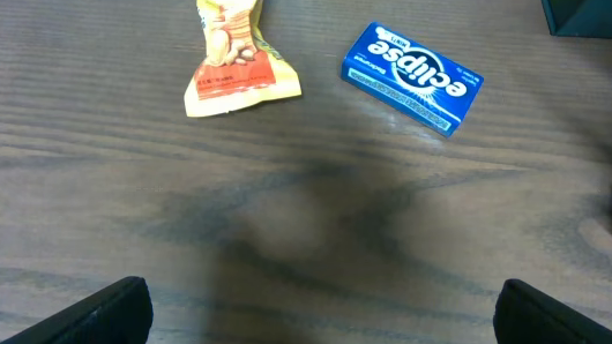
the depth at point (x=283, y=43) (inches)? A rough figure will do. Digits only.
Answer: 10
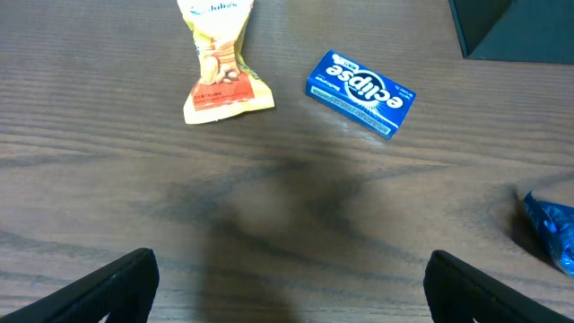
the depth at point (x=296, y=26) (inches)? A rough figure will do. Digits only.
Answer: 11
